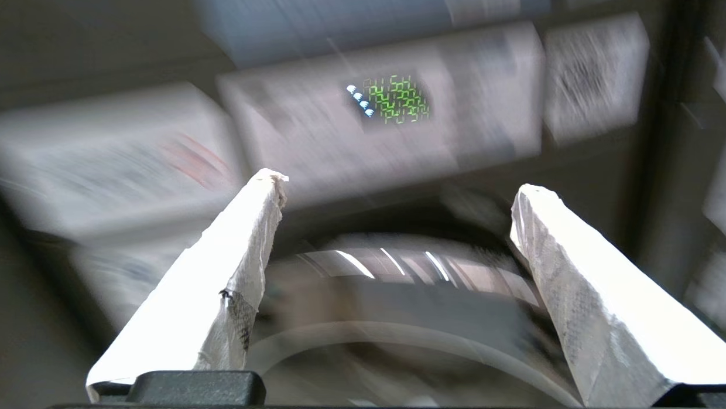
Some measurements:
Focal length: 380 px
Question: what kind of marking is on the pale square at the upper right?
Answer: a blurry dark speckled pattern, like a QR code

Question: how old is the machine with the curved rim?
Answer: I can't tell its age from a photo.

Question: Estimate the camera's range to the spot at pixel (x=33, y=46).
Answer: 10.4 inches.

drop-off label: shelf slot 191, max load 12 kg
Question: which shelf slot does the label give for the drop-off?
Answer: The label gives shelf slot 191.

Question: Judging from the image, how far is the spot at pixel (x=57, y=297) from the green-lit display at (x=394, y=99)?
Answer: 13.9 inches.

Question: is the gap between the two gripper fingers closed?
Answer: no, they're apart

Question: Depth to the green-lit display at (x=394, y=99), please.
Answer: 13.3 inches.

